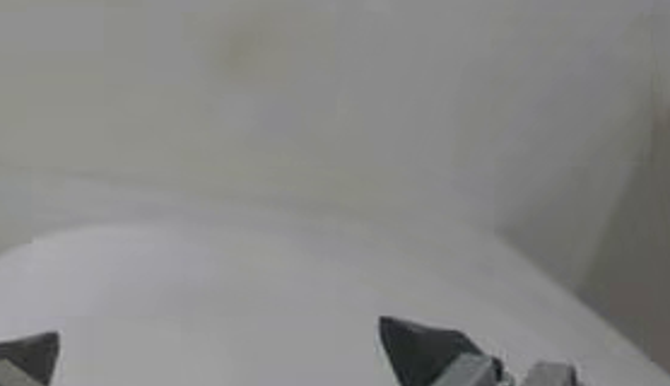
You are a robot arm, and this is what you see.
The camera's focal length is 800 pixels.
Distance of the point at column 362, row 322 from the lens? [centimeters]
Approximately 49.6 cm
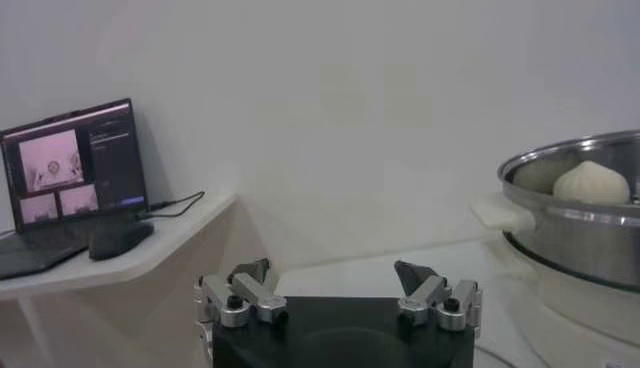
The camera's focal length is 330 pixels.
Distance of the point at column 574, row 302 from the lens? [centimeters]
Approximately 31.3 cm
